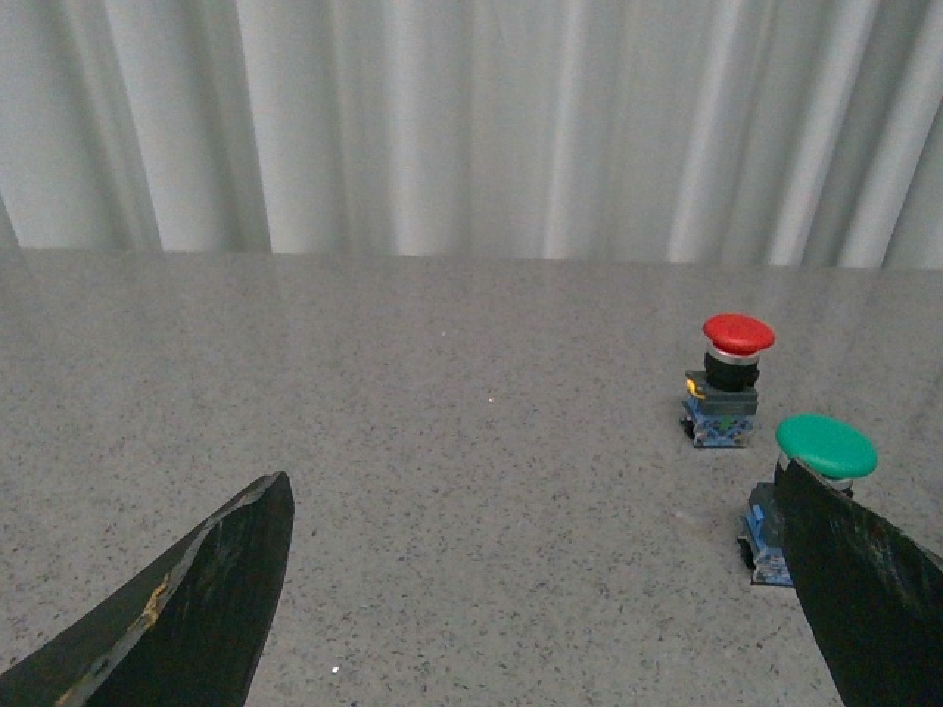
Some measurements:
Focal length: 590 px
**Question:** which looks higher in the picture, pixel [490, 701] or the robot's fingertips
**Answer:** In the picture, the robot's fingertips appear higher than pixel [490, 701].

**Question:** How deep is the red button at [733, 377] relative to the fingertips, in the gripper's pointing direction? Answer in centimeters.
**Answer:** The approach depth from the fingertips to the red button at [733, 377] is about 20.9 centimeters.

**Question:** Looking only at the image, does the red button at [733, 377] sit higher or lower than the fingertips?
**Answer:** The red button at [733, 377] is higher in the image.

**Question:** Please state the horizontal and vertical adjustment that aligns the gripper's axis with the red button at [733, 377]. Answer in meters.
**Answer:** To center the red button at [733, 377] on the tool axis, the gripper moves 0.142 meters right and 0.106 meters down.

